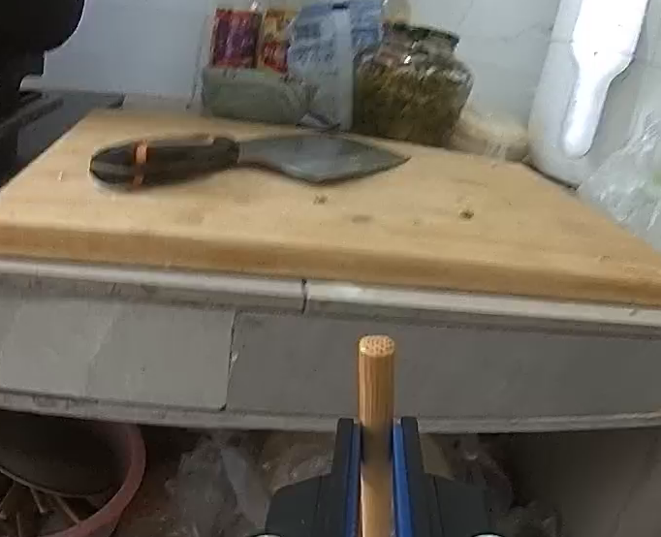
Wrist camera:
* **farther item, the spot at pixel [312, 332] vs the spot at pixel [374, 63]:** The spot at pixel [374, 63].
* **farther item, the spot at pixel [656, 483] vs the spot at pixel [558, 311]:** The spot at pixel [656, 483].
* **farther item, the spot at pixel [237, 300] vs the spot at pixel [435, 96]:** The spot at pixel [435, 96].
